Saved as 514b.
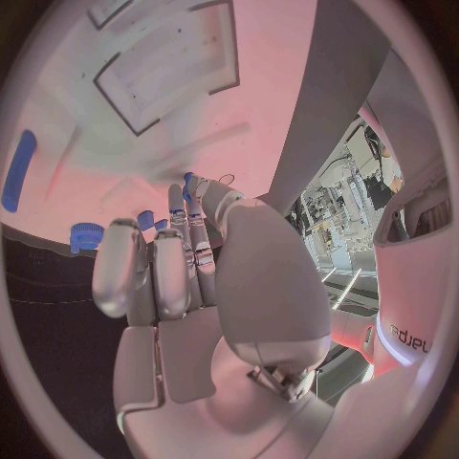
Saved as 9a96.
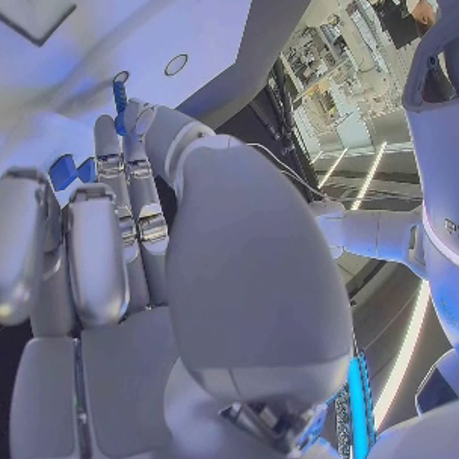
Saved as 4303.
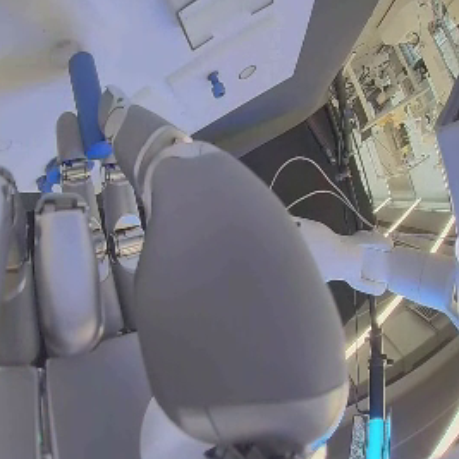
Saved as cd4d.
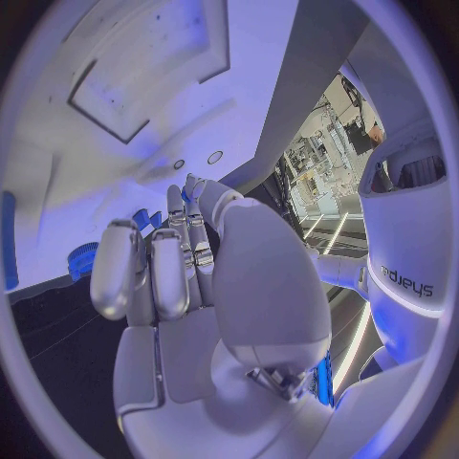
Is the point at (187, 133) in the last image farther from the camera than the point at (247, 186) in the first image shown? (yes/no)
No.

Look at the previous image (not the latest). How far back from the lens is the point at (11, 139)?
Approx. 5.1 in.

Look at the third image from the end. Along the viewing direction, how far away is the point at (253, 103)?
Approx. 26.3 in.

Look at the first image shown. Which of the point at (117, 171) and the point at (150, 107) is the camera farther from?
The point at (117, 171).

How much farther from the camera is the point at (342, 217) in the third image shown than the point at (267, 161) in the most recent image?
17.0 in.

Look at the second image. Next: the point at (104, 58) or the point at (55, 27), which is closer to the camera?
The point at (55, 27).

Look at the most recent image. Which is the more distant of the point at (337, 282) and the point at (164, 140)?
The point at (337, 282).

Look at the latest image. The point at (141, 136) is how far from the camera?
Approx. 2.8 in.

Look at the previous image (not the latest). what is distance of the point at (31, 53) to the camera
Approx. 3.3 in.

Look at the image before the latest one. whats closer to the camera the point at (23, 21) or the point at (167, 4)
The point at (23, 21).

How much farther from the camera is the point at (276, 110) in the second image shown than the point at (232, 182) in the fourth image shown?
14.3 in.

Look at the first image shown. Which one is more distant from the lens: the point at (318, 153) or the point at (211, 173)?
The point at (318, 153).

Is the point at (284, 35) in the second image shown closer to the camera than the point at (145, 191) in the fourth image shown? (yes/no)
No.

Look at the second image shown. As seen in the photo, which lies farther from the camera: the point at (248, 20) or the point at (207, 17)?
The point at (248, 20).

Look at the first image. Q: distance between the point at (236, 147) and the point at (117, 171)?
Approx. 4.6 in.

